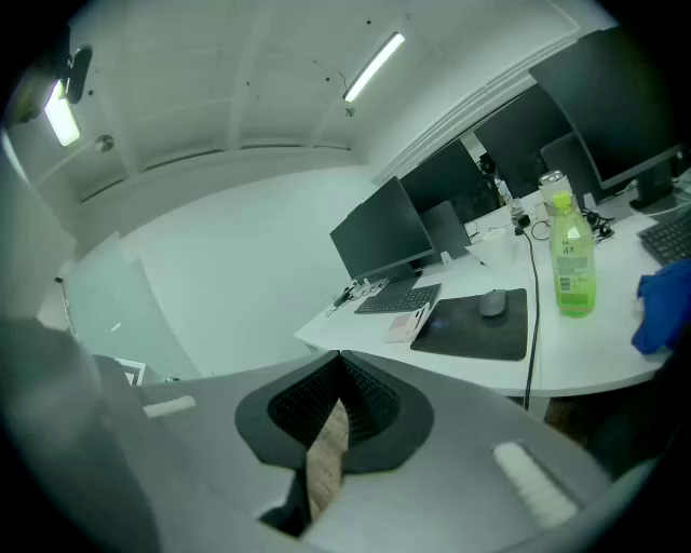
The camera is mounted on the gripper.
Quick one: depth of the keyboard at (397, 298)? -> Its depth is about 2.1 ft.
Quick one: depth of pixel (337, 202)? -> Its depth is about 8.1 ft.
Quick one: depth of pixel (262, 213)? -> Its depth is about 6.2 ft.
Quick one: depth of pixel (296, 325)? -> Its depth is about 5.7 ft.
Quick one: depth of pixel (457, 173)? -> Its depth is about 1.9 ft.
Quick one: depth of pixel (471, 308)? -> Its depth is about 1.1 ft.
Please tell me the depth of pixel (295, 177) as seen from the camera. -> Close to 7.5 ft.
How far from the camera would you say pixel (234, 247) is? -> Maybe 5.3 ft.
